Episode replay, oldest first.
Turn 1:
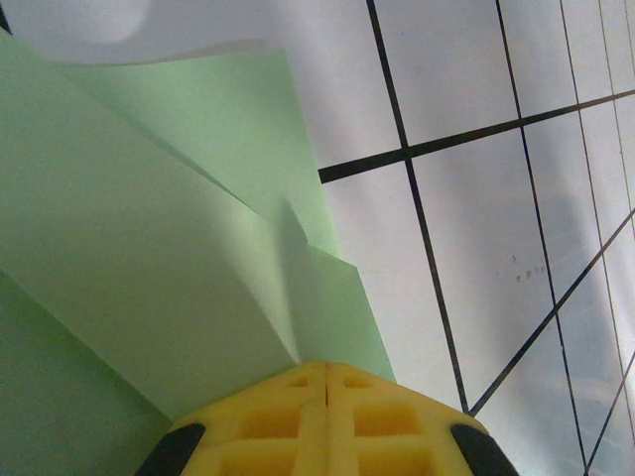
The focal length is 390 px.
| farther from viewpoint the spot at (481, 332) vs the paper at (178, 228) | the spot at (481, 332) |
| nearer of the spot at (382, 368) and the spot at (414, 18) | the spot at (382, 368) |
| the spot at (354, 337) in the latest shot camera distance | 0.11m |
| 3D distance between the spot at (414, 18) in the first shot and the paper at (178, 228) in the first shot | 0.12m |
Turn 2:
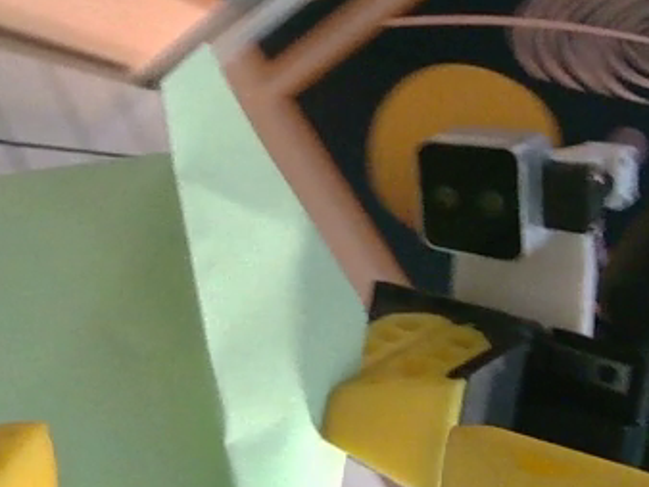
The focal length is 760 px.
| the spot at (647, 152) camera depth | 0.73m |
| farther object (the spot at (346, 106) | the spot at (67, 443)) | the spot at (346, 106) |
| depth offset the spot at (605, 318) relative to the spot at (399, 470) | 0.10m |
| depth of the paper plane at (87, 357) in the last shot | 0.21m |
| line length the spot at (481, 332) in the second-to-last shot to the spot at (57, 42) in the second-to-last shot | 0.16m |
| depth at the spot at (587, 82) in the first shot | 0.27m |
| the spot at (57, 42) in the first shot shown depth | 0.07m |
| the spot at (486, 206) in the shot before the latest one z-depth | 0.16m |
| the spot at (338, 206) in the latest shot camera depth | 0.81m |
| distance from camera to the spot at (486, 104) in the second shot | 0.77m |
